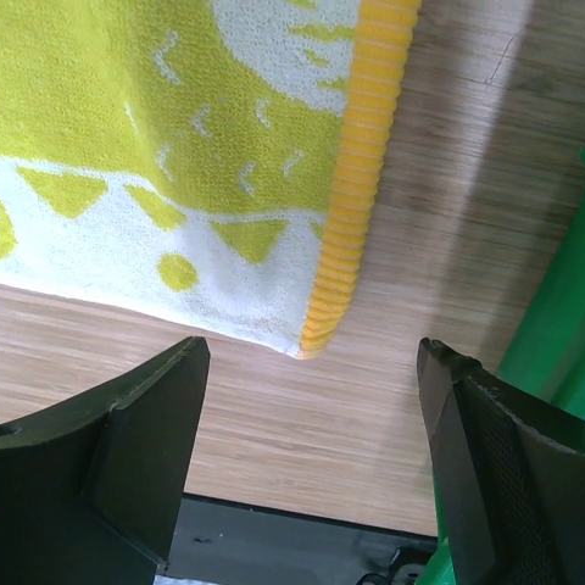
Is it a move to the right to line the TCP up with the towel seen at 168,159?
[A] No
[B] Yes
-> [A] No
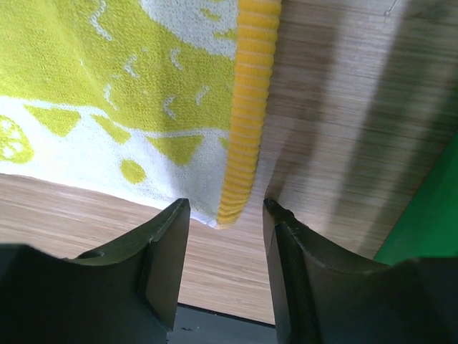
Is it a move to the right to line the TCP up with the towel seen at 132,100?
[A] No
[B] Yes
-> [A] No
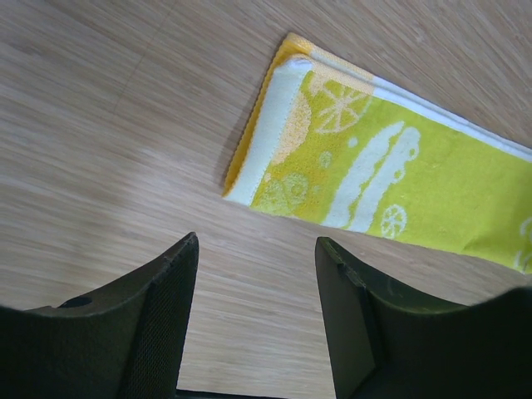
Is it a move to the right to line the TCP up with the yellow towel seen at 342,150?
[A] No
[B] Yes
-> [B] Yes
